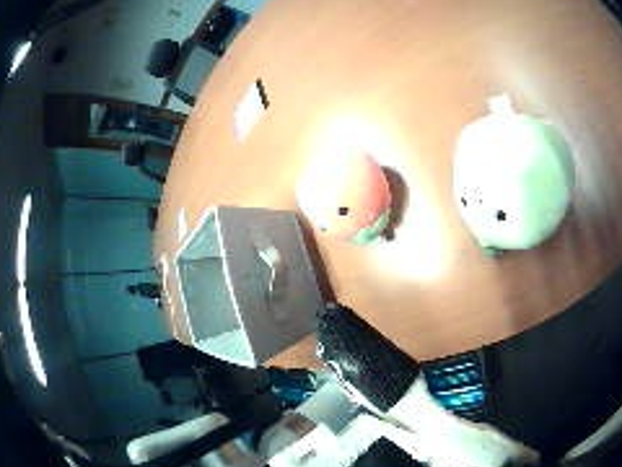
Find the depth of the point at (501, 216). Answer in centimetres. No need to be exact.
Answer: From the viewpoint of this photo, the point at (501, 216) is 11 centimetres away.
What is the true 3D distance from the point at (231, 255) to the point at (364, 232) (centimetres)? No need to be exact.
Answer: In the real scene, the point at (231, 255) and the point at (364, 232) are separated by 18 centimetres, point to point.
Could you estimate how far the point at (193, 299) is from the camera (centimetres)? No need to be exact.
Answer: In this image, the depth of the point at (193, 299) is roughly 47 centimetres.
